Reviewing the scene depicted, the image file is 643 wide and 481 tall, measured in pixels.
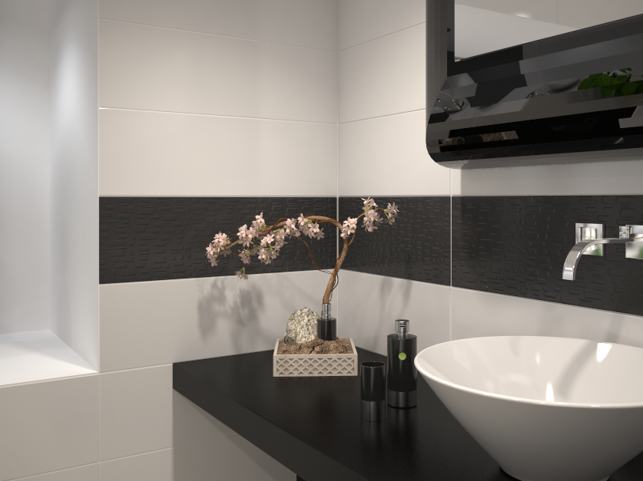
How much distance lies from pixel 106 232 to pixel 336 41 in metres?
1.13

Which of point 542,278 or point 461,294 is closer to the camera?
point 542,278

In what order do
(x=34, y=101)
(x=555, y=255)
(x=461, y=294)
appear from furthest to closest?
1. (x=34, y=101)
2. (x=461, y=294)
3. (x=555, y=255)

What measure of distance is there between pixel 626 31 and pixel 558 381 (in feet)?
2.57

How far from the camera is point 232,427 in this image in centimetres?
190

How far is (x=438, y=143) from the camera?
1830 millimetres

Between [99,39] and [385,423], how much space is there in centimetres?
145

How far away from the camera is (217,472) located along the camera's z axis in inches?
95.4

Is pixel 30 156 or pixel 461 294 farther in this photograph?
pixel 30 156

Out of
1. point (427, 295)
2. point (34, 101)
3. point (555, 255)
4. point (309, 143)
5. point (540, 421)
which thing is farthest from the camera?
point (34, 101)

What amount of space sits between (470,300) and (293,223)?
613 mm

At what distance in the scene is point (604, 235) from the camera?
1.62 m

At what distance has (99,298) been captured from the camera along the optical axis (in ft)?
7.15

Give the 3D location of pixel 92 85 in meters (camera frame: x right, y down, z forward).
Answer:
(-0.74, -0.50, 2.20)

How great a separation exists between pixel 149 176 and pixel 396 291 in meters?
0.91

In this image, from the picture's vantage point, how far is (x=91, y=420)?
219 centimetres

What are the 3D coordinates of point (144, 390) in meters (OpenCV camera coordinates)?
(-0.58, 0.49, 2.27)

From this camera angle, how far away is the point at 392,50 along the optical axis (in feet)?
7.53

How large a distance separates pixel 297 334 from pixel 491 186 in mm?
793

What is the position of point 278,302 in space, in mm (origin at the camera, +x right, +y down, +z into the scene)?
(-157, 226, 2512)

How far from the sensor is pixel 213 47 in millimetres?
2327

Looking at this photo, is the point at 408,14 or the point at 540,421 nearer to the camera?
the point at 540,421

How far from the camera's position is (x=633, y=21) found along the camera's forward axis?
125 centimetres
